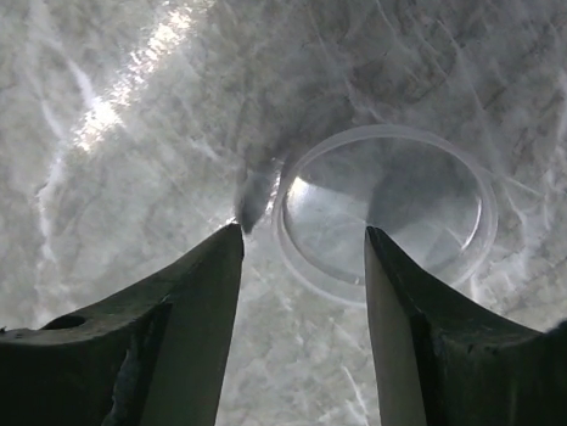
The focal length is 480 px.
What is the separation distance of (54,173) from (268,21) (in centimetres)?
8.4

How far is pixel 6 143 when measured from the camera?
14.9 cm

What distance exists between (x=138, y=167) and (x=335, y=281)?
0.246 ft

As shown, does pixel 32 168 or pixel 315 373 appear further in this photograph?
pixel 315 373

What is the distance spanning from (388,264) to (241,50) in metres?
0.066

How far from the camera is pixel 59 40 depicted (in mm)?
128

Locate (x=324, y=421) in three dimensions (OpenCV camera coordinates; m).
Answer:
(0.018, 0.092, 0.216)

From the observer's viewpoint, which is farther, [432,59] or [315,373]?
[315,373]

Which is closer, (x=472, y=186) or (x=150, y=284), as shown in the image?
(x=150, y=284)

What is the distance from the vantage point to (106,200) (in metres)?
0.157

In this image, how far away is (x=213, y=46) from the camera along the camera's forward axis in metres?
0.124

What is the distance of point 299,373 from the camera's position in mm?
198

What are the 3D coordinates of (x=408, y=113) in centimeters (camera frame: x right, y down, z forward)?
(3.4, -2.7, 12.7)

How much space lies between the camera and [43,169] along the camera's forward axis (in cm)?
15.3

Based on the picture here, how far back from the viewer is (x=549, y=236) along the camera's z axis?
145 mm

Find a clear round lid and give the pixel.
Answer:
(388, 206)

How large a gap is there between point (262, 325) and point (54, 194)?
3.36 inches

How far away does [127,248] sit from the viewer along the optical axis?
16.9 cm
